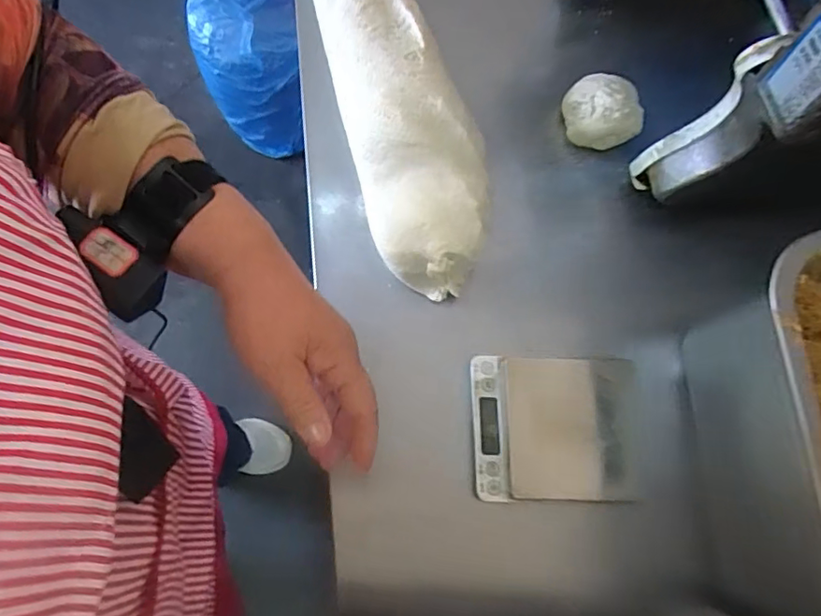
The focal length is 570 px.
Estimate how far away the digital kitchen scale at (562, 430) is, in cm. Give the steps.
Opposite edges: (472, 428), (632, 428)
Physical size ≈ 11.9 cm
Size in pixels = 632 − 472 = 160 px
Distance from the camera = focal length × physical size / size in pixels = 570 × 11.9 / 160 = 42.4 cm
